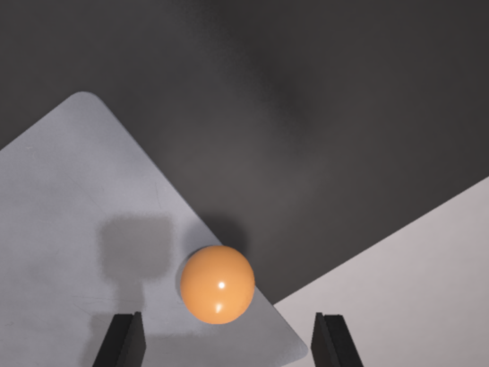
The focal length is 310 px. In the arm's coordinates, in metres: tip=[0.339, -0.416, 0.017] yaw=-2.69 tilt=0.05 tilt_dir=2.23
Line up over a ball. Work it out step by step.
Ball: pixel (217, 284)
Going straight down, the gripper lands at: (228, 214)
Offset right in the picture ≈ -0.006 m
Offset up in the picture ≈ -0.017 m
Picture right, in the arm's axes = (cos(yaw), sin(yaw)) = (cos(-2.69), sin(-2.69)) = (-0.900, -0.436)
Picture up, in the arm's axes = (-sin(yaw), cos(yaw)) = (0.436, -0.900)
Move = offset right · picture right + offset up · picture up = -0.006 · (-0.900, -0.436) + (-0.017) · (0.436, -0.900) = (-0.002, 0.018) m
Goal = tip + move = (0.339, -0.416) + (-0.002, 0.018) = (0.337, -0.398) m
Length of the move = √((-0.002)² + 0.018²) = 0.018 m
Lined up to begin with (within 0.02 m)? 0.018 < 0.02, so yes
